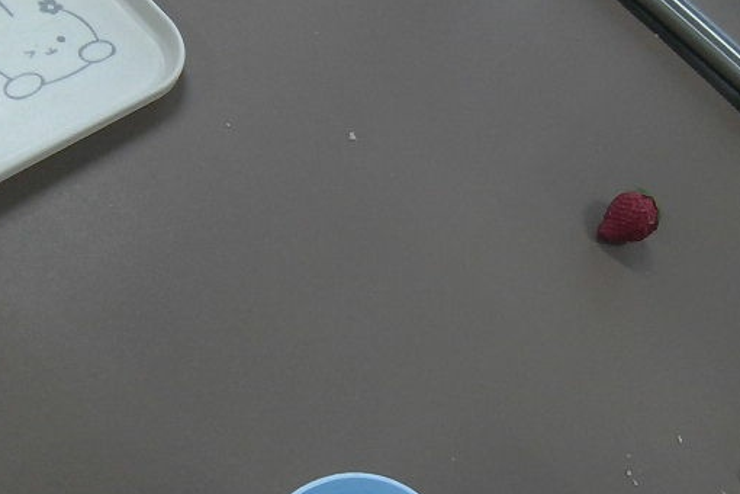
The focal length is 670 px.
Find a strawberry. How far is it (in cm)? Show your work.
Location: (631, 217)
Endpoints: (628, 192), (628, 240)
Apparent span = 240 - 192 = 48 px
Physical span ≈ 2.9 cm
Depth = focal length × physical span / apparent span = 670 × 2.9 / 48 = 40.5 cm
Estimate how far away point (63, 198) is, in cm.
30.7
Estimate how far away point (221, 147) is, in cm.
34.7
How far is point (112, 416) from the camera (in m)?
0.280
